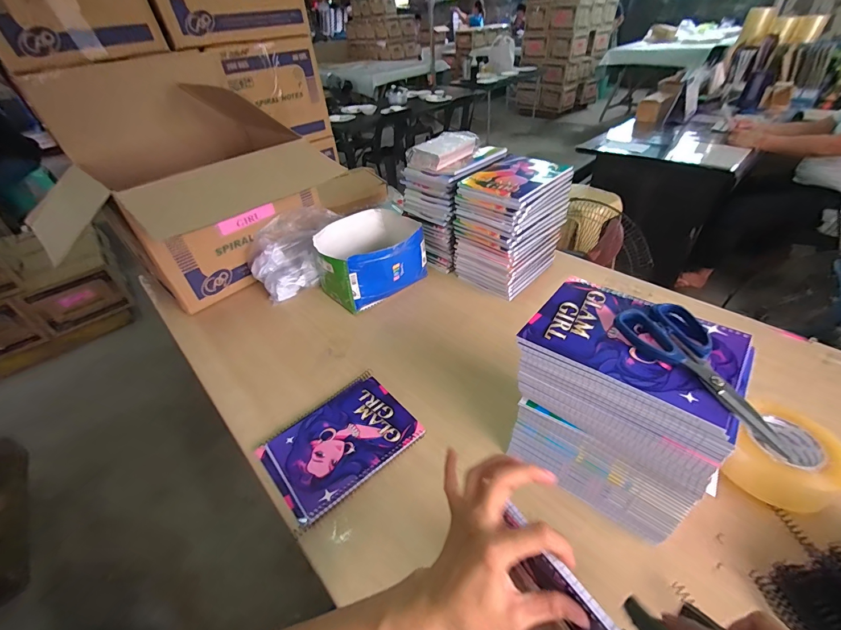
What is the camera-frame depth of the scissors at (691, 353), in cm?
33.8
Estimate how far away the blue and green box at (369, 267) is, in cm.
82.7
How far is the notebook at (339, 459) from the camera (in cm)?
54.2
